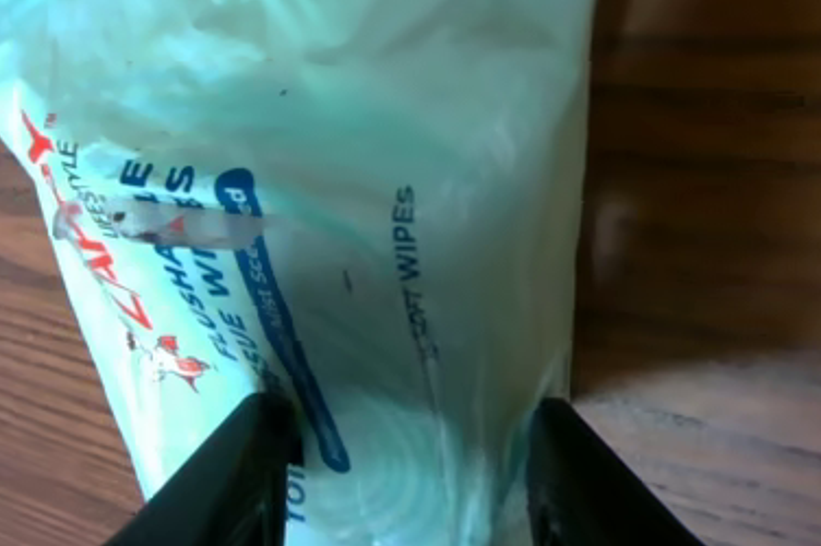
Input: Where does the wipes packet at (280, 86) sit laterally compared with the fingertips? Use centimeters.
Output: It's 1.6 centimetres to the left.
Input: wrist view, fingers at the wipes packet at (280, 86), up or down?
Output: Shift up.
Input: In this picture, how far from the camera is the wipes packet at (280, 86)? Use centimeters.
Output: I'd estimate 7.7 centimetres.
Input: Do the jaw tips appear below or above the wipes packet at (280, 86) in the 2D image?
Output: The jaw tips appear below the wipes packet at (280, 86) in the 2D image.
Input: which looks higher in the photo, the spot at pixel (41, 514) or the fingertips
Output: In the photo, the fingertips appear higher than the spot at pixel (41, 514).
